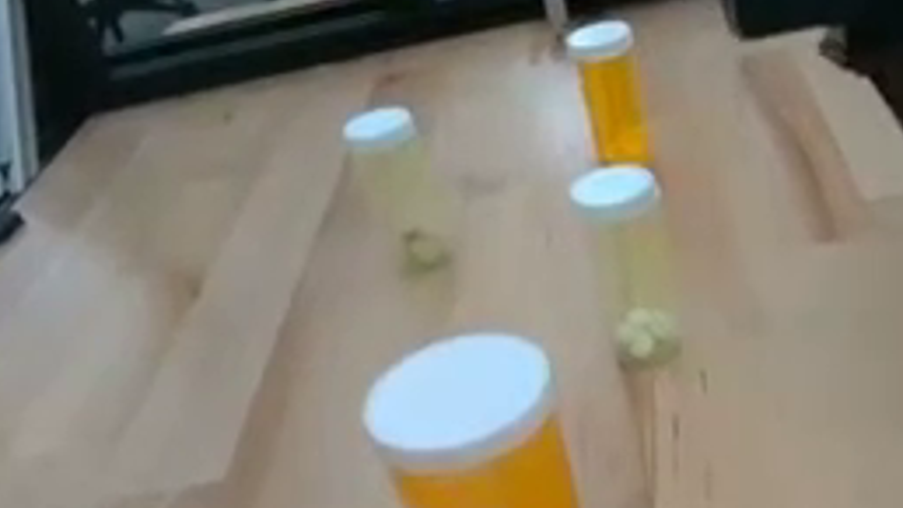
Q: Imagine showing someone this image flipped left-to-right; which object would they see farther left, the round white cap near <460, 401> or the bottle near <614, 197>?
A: the bottle
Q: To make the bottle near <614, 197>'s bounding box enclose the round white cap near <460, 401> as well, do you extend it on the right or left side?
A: left
